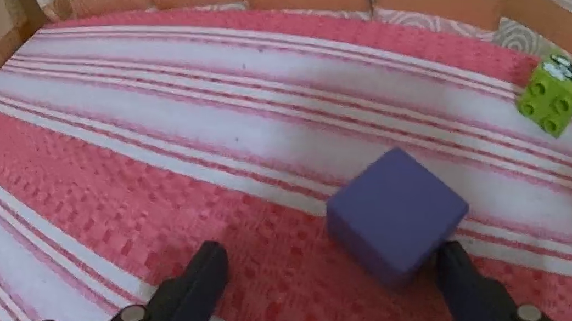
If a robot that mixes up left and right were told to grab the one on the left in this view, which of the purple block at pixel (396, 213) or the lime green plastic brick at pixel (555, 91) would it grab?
The lime green plastic brick.
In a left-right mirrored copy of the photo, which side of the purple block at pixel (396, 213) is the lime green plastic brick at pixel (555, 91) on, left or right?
Left.
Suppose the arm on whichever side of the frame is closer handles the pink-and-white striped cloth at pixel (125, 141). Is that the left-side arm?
Yes.
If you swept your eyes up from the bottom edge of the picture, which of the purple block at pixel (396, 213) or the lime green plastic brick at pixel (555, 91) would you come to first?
The purple block.
